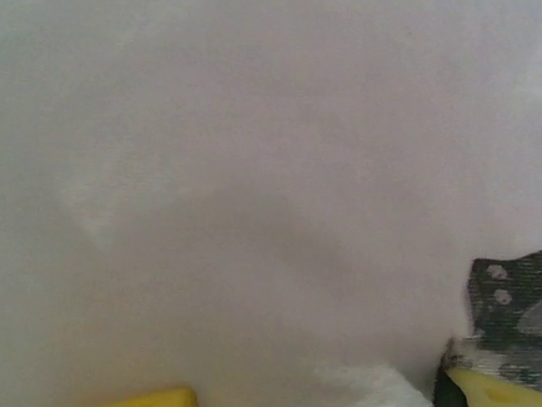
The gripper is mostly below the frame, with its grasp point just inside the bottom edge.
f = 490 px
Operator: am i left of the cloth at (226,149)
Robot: no
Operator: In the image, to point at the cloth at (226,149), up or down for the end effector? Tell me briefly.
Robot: Looks like up.
